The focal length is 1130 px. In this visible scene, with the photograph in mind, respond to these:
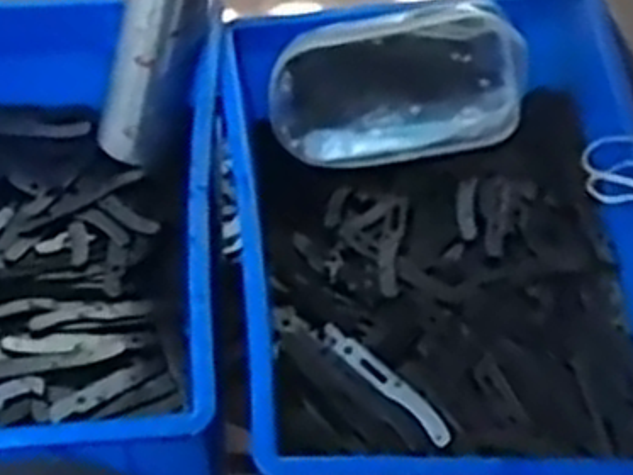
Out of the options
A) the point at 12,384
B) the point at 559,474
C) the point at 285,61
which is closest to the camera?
the point at 559,474

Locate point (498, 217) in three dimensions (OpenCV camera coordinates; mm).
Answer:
(141, -15, 882)

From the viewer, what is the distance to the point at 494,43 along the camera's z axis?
0.857m

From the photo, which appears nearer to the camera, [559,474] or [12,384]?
[559,474]

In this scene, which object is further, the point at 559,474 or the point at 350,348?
the point at 350,348

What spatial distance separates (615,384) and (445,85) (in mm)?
256

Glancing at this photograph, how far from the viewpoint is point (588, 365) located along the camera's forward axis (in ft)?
2.678

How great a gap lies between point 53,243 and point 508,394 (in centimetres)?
36.8

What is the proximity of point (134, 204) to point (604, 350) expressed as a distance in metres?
0.379

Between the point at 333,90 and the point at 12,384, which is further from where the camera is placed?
the point at 333,90

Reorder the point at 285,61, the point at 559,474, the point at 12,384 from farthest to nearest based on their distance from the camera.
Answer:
the point at 285,61 → the point at 12,384 → the point at 559,474

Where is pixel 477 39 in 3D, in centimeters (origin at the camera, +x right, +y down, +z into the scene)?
(12.2, -14.9, 85.5)

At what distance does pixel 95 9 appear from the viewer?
2.941ft

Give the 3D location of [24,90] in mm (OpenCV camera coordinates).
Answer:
(-250, -126, 952)

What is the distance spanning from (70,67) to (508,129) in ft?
1.207

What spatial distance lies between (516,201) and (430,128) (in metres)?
0.088

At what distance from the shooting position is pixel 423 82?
0.874 m

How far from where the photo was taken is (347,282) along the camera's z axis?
85.0cm

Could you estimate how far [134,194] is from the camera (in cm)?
90.9

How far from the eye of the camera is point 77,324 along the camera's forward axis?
0.839 meters

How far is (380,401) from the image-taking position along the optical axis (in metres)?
0.791

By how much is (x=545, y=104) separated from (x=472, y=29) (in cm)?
10.8

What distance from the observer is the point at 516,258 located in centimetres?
86.6
